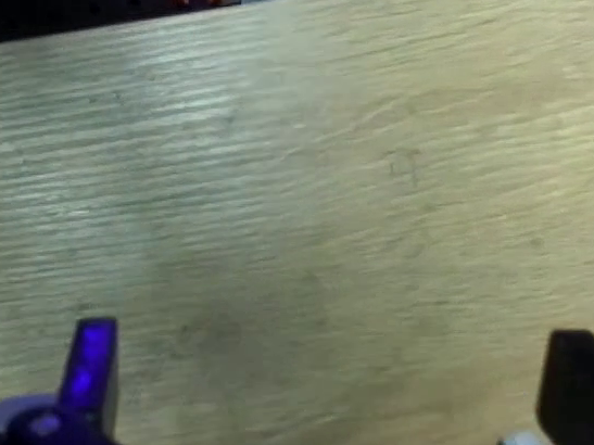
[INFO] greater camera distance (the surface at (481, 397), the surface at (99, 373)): The surface at (481, 397)
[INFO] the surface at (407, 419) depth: 12 inches
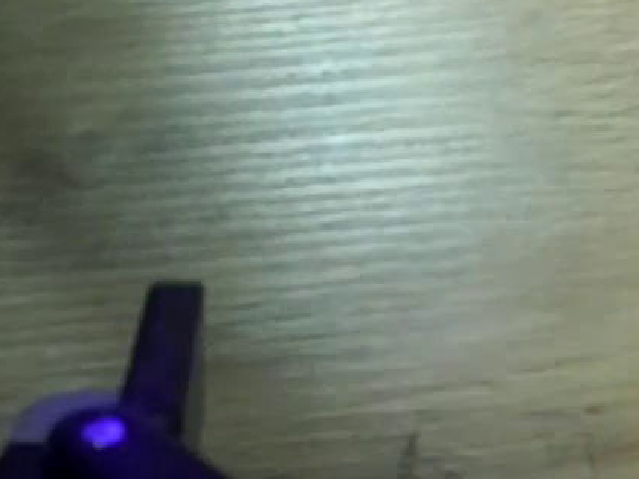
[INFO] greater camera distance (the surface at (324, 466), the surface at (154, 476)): The surface at (324, 466)
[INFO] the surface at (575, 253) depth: 9 inches
